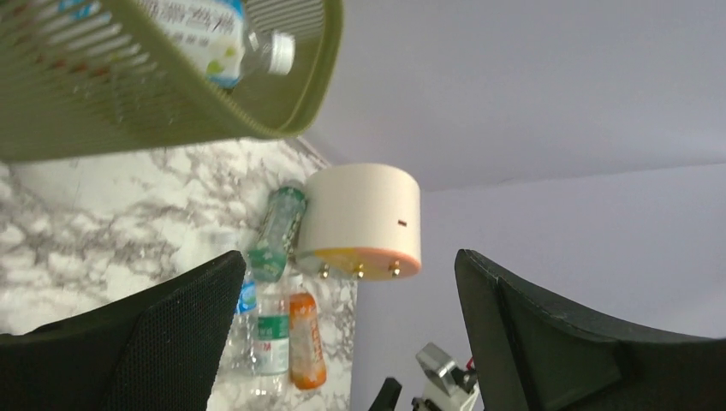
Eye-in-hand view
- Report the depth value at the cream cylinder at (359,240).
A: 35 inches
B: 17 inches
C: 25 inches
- C
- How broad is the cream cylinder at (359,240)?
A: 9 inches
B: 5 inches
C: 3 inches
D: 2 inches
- A
